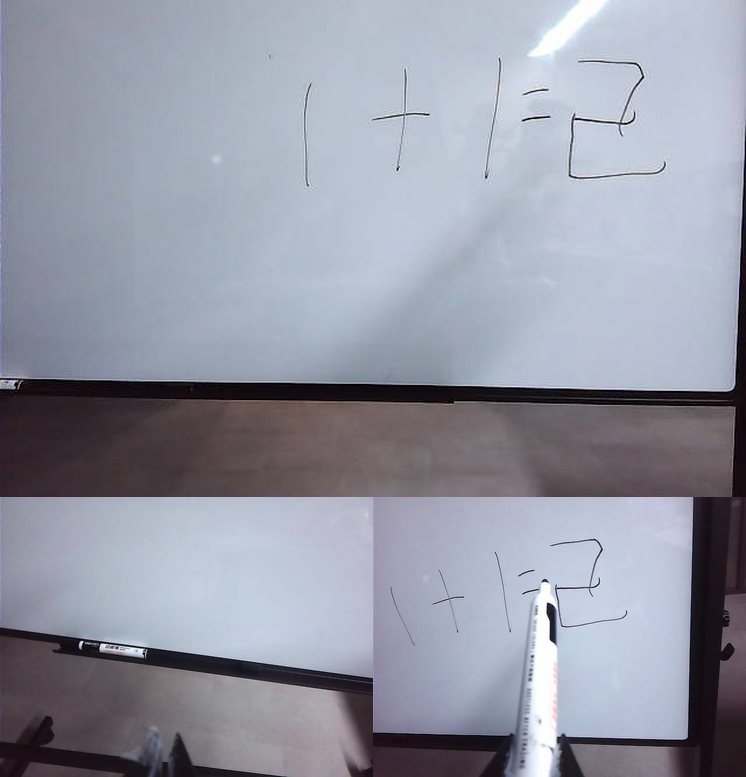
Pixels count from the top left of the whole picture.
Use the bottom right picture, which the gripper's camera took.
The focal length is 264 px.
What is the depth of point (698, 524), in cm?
32.4
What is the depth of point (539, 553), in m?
0.38
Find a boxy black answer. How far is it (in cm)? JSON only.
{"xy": [577, 588], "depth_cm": 38.7}
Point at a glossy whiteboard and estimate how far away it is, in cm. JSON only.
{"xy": [635, 683], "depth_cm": 44.2}
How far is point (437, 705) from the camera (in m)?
0.55
